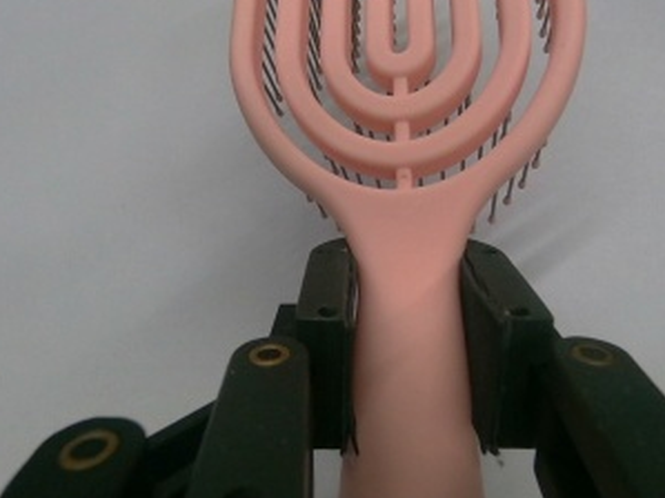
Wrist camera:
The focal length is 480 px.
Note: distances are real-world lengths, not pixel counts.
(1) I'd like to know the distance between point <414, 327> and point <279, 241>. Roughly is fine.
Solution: I get 0.08 meters.
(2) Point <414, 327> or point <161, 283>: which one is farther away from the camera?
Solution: Looks like point <161, 283>.
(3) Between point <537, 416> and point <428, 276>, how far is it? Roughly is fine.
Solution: ~0.03 meters
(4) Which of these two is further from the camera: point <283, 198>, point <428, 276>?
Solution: My answer is point <283, 198>.
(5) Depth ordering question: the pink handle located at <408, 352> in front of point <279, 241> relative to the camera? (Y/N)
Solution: Y.
